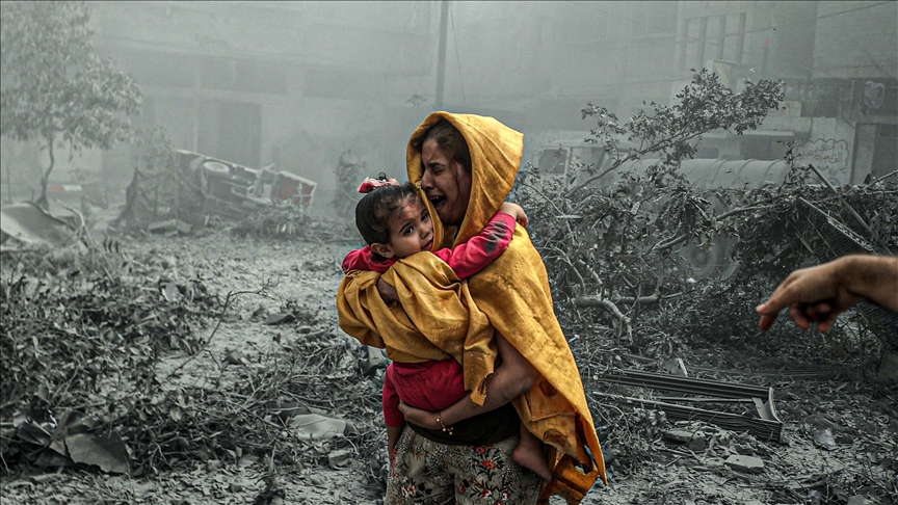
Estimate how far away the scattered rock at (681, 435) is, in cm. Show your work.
Opposite edges: (662, 431), (705, 437)
Actual size ≈ 24.8 cm
Apparent size = sqrt((705 - 662)^2 + (437 - 431)^2) = 43 px
Focal length ≈ 710 px
Distance from the camera = focal length * actual size / apparent size = 710 * 24.8 / 43 = 409.5 cm
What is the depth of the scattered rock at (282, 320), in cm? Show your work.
Opposite edges: (264, 321), (295, 317)
Actual size ≈ 29.1 cm
Apparent size = sqrt((295 - 264)^2 + (321 - 317)^2) = 31 px
Distance from the camera = focal length * actual size / apparent size = 710 * 29.1 / 31 = 666.5 cm
